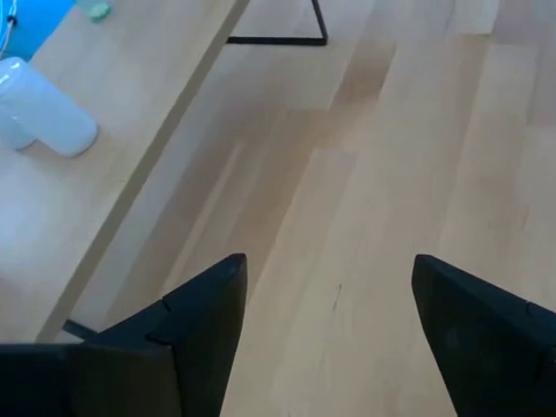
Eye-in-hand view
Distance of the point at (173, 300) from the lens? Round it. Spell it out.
Three inches.
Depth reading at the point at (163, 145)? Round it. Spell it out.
Ten inches.
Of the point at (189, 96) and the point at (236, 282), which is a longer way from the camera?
The point at (189, 96).
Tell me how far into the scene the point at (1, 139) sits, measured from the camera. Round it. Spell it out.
Eleven inches.
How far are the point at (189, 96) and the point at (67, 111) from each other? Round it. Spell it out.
Three inches.
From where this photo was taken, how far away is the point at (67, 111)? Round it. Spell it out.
Ten inches.
